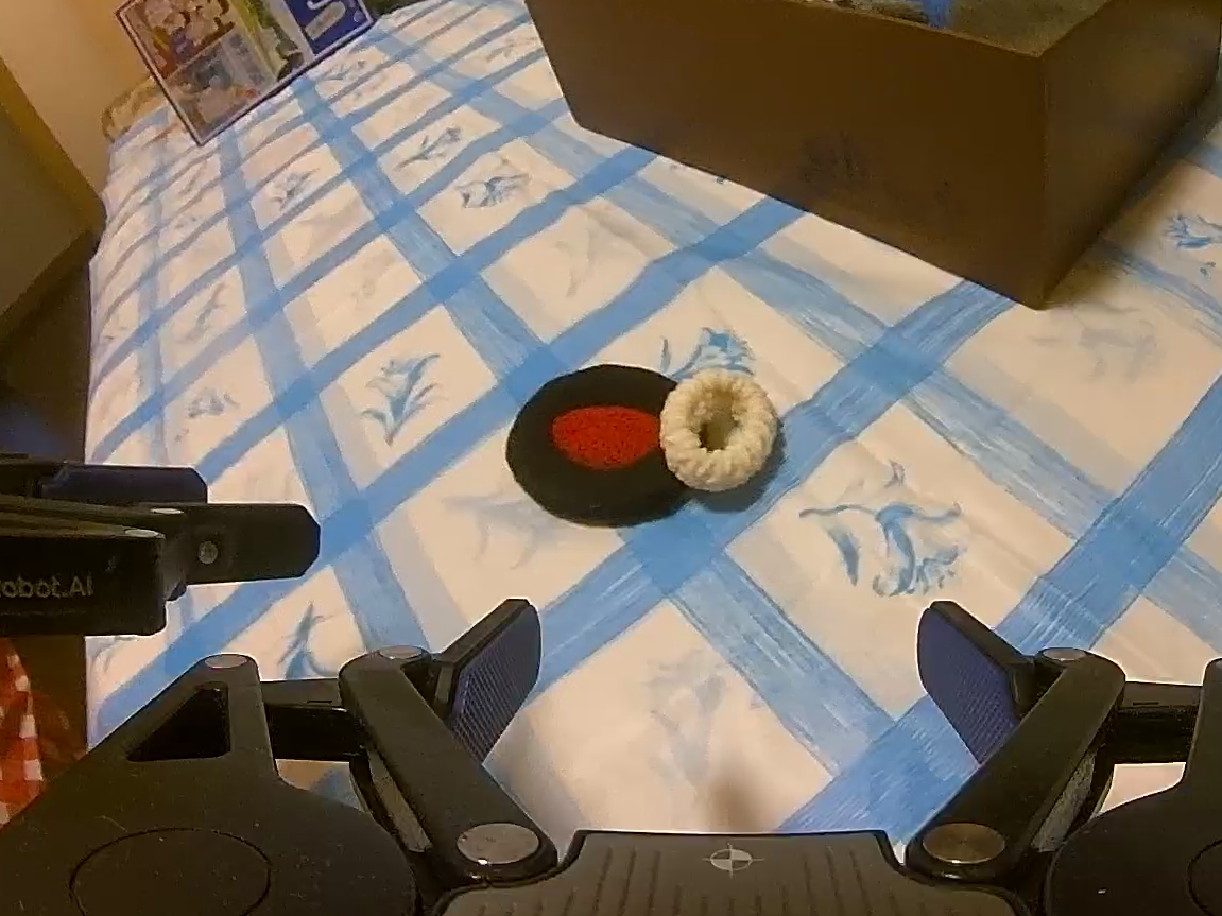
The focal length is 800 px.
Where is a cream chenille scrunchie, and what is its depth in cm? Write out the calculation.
Position in the image: (717, 420)
Edges: (660, 430), (777, 430)
Size in pixels = 777 - 660 = 117 px
Actual size ≈ 4.2 cm
Distance = focal length * actual size / size in pixels = 800 * 4.2 / 117 = 28.7 cm
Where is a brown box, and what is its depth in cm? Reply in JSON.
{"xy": [982, 157], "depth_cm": 27.3}
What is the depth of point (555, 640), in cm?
27.1
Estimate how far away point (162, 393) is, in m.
0.45
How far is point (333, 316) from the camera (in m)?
0.44
